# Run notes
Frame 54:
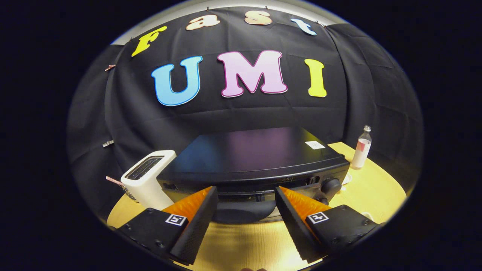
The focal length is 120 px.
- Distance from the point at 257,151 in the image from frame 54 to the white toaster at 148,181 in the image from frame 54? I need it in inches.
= 10.1
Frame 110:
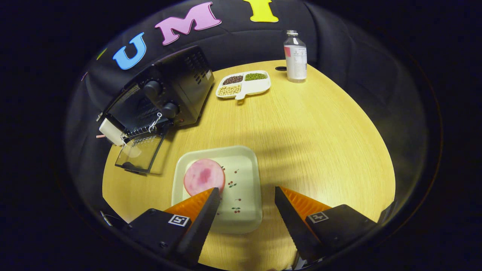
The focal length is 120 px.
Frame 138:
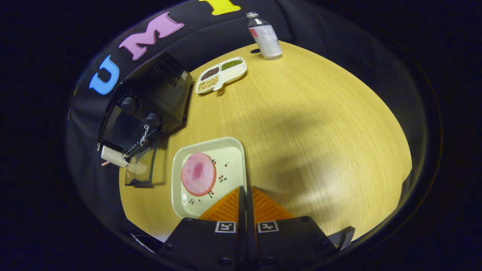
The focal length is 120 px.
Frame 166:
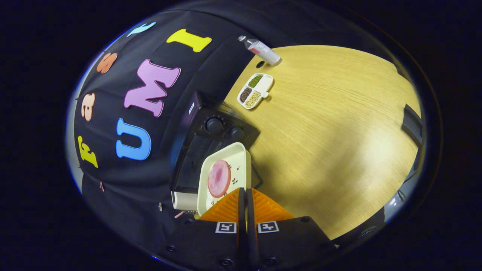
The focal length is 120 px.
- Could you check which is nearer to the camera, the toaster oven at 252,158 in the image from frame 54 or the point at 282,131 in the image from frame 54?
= toaster oven at 252,158 in the image from frame 54
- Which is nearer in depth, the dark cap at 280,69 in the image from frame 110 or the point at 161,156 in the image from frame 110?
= point at 161,156 in the image from frame 110
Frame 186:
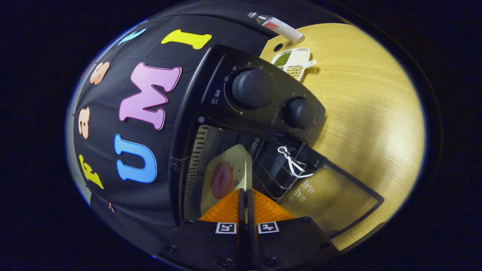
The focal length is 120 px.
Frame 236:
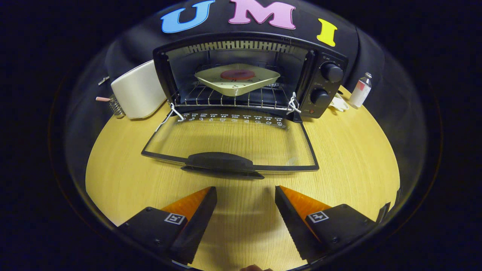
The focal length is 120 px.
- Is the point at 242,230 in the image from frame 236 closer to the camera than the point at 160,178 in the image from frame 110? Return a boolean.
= True
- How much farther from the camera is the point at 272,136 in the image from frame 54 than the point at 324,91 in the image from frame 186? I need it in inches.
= 4.1
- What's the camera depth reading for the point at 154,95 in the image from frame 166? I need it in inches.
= 21.8
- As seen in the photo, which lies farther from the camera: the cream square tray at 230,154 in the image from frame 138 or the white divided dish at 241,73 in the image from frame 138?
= white divided dish
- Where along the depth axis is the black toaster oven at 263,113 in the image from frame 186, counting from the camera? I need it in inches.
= 4.4
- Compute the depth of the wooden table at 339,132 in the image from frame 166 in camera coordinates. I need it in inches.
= 7.4
